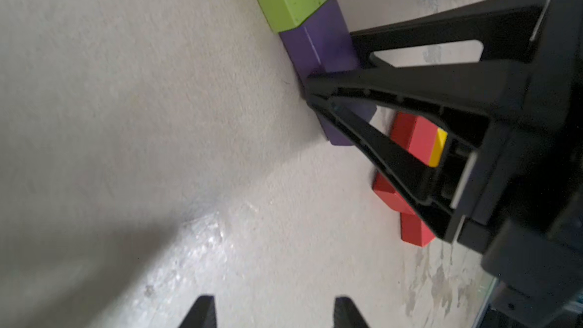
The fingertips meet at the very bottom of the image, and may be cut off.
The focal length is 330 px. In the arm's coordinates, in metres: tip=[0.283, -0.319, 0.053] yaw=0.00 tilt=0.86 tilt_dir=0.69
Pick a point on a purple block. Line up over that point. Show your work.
Purple block: at (318, 43)
Spot straight below the gripper: (212, 274)
Gap right in the image ≈ 0.041 m
Gap up in the image ≈ 0.085 m
Image right, in the arm's axes = (cos(yaw), sin(yaw)) = (cos(0.00), sin(0.00)) = (1.000, 0.000)
Image up, in the arm's axes = (-sin(yaw), cos(yaw)) = (0.000, 1.000)
Move = gap right × image right + gap up × image up = 0.041 × (1.000, 0.000) + 0.085 × (0.000, 1.000) = (0.041, 0.085) m
Goal = tip + move = (0.283, -0.319) + (0.041, 0.085) = (0.324, -0.234) m
Distance to move = √(0.041² + 0.085²) = 0.094 m
Already lined up (within 0.02 m)? 0.094 ≥ 0.02, so no
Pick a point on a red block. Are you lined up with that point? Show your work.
Red block: at (414, 231)
Spot straight below the gripper: (212, 274)
Gap right in the image ≈ 0.147 m
Gap up in the image ≈ -0.011 m (measured parallel to the ground, though from here the point appears above the landing spot)
Image right, in the arm's axes = (cos(yaw), sin(yaw)) = (cos(0.00), sin(0.00)) = (1.000, 0.000)
Image up, in the arm's axes = (-sin(yaw), cos(yaw)) = (0.000, 1.000)
Move = gap right × image right + gap up × image up = 0.147 × (1.000, 0.000) + (-0.011) × (0.000, 1.000) = (0.147, -0.011) m
Goal = tip + move = (0.283, -0.319) + (0.147, -0.011) = (0.430, -0.330) m
Distance to move = √(0.147² + (-0.011)²) = 0.147 m
Lined up (within 0.02 m)? 0.147 ≥ 0.02, so no
